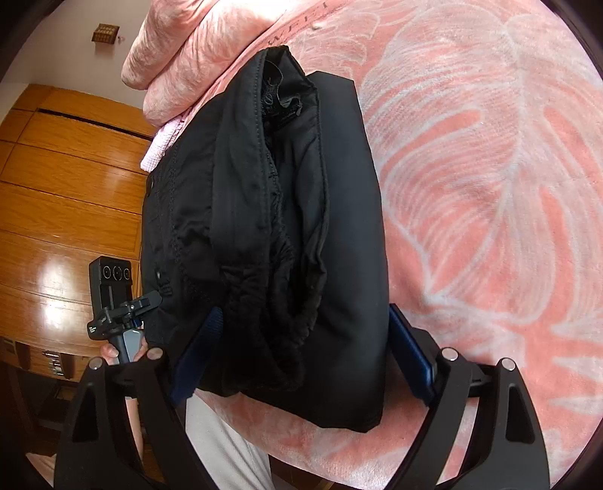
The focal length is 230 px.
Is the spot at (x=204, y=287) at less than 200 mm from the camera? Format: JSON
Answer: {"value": true}
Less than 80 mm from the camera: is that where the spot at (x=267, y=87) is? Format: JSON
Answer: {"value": false}
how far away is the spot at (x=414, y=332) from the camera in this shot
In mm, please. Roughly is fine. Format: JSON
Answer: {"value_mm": 83}
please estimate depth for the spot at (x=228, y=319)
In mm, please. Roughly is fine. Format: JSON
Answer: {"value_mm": 100}
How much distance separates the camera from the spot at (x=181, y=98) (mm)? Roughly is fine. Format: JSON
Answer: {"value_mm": 539}
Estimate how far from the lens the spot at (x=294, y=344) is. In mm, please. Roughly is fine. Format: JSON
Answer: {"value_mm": 91}
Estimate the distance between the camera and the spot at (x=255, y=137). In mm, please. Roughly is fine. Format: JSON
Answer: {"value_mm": 76}
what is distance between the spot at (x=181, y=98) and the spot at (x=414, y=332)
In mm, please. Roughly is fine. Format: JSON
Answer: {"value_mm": 798}
